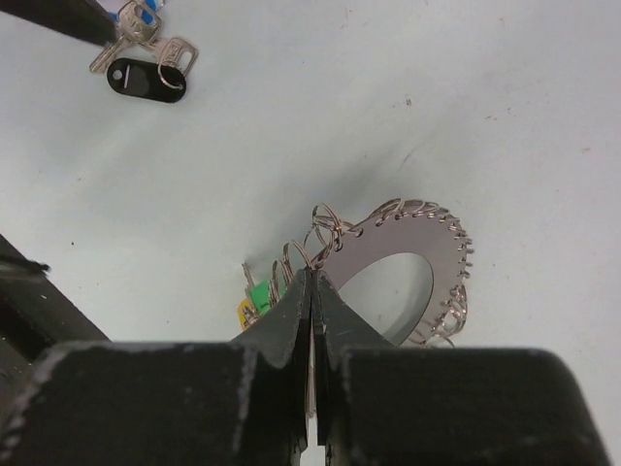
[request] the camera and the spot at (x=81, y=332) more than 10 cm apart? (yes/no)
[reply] Yes.
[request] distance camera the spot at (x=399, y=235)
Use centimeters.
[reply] 18
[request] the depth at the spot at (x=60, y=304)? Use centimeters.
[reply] 24
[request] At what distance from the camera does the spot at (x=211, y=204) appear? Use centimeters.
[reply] 24
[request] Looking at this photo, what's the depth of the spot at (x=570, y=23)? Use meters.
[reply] 0.26
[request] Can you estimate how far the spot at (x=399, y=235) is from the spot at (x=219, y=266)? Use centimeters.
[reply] 12
